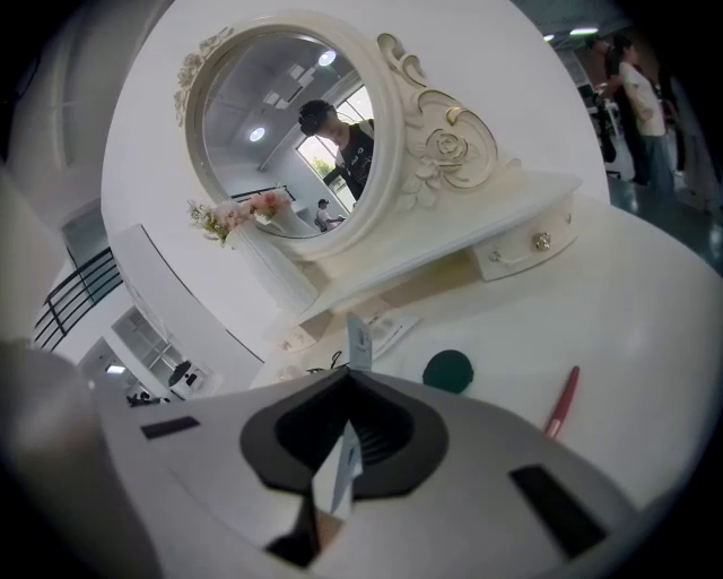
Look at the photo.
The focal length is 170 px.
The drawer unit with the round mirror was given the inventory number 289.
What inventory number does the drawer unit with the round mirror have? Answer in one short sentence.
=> Its inventory number is 289.
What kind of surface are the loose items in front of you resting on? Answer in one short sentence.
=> They are resting on a smooth white tabletop.
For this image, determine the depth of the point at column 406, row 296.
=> 333 millimetres
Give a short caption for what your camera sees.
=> Gripper at an ornate white vanity
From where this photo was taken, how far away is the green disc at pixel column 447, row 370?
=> 159 millimetres
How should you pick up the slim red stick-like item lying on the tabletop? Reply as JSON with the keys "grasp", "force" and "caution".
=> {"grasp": "close the jaws across its narrow width, near the middle", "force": "light", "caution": "it may roll or slip, so line up with it before closing"}
